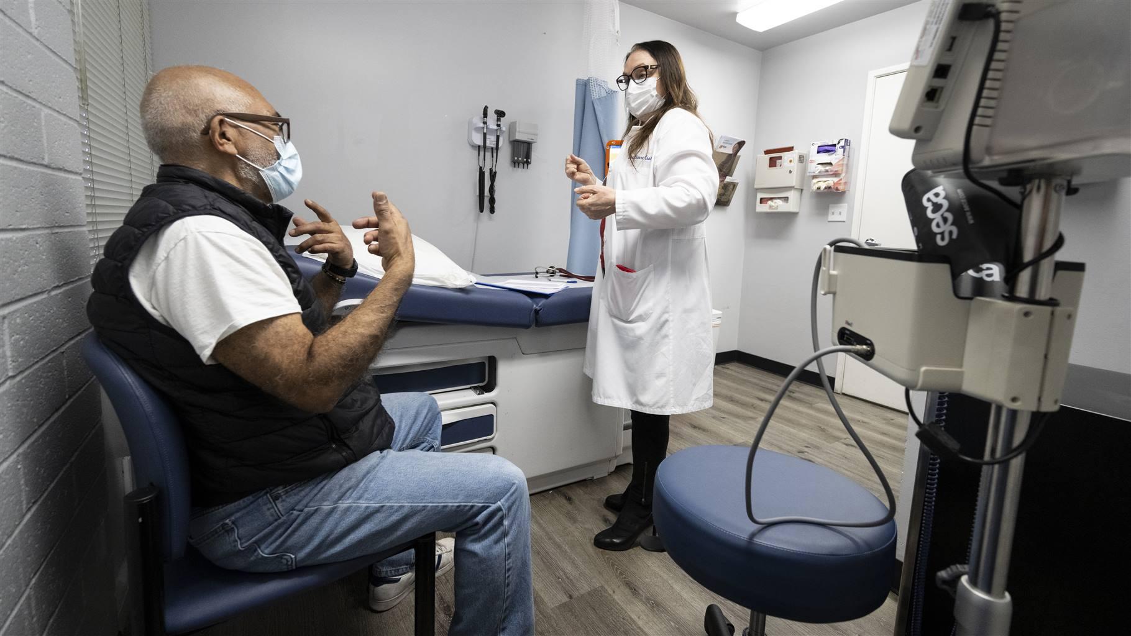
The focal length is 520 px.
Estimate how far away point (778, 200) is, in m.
3.571
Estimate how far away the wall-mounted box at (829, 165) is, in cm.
327.7
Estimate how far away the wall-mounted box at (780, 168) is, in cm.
352.7
